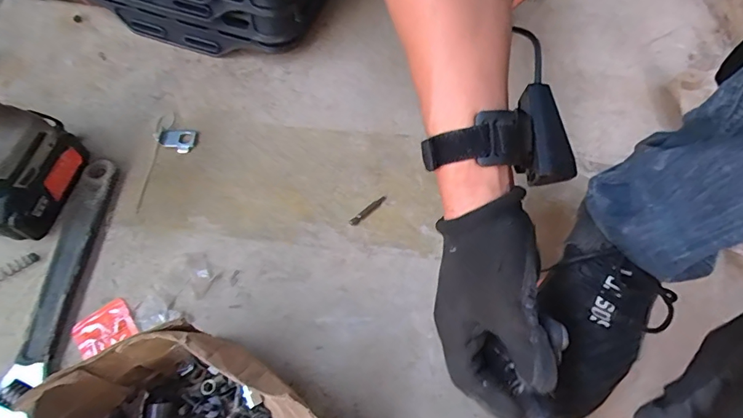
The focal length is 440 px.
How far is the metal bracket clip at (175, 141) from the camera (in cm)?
51.3
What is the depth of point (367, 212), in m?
0.479
